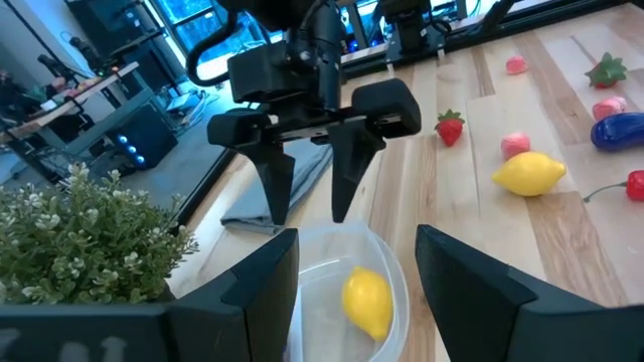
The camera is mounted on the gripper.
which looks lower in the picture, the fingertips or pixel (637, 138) The fingertips
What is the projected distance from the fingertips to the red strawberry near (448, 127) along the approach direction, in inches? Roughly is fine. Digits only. 13
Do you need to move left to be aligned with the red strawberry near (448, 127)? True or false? False
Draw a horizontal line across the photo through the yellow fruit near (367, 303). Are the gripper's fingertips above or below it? Above
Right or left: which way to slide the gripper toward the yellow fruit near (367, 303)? right
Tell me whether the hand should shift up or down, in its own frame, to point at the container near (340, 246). down
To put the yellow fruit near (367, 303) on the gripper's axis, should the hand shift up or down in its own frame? down
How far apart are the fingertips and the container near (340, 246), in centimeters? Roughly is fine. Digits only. 27
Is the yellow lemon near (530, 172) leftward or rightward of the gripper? right
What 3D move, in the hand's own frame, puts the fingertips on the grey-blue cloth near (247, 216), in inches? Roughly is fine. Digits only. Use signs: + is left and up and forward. [5, -6, 12]
